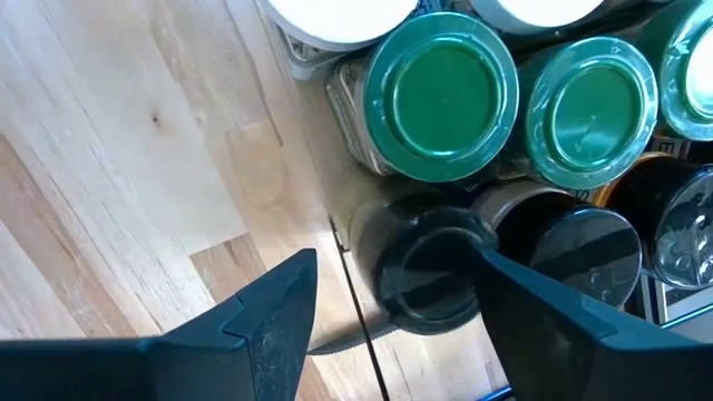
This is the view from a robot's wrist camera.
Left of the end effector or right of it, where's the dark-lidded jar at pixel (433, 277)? right
